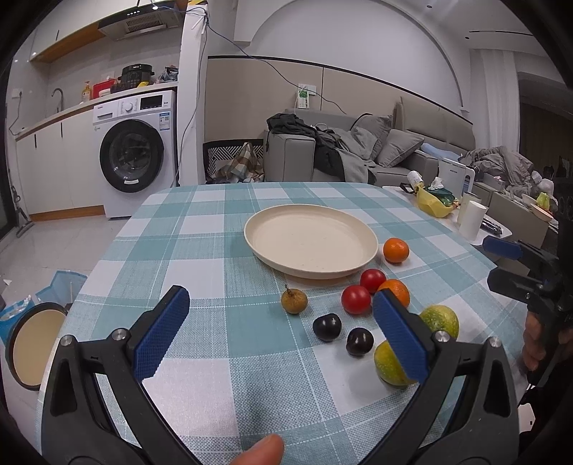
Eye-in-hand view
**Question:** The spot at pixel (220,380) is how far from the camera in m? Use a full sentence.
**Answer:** The camera sees the spot at pixel (220,380) at a depth of 0.139 meters.

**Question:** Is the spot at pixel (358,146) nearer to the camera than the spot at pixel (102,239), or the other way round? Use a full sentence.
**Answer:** The spot at pixel (102,239) and the spot at pixel (358,146) differ in depth, and the closer of them is the spot at pixel (102,239).

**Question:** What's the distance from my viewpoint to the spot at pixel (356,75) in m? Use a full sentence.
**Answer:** The spot at pixel (356,75) is at a depth of 1.726 meters.

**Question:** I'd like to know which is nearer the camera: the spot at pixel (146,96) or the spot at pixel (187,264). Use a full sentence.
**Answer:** Checking the spot at pixel (146,96) against the spot at pixel (187,264), the one with less depth is the spot at pixel (187,264).

